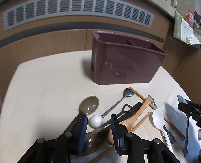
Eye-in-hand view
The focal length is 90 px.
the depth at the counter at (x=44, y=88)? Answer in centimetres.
Roughly 19cm.
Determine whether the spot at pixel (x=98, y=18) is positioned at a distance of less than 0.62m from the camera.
Yep.
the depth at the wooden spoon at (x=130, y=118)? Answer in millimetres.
153mm, roughly.
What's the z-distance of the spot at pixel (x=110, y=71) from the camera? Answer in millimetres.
Approximately 198mm.
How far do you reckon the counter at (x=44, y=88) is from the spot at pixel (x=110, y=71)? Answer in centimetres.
About 15cm.
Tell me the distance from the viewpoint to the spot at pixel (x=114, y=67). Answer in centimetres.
It's about 19cm away.
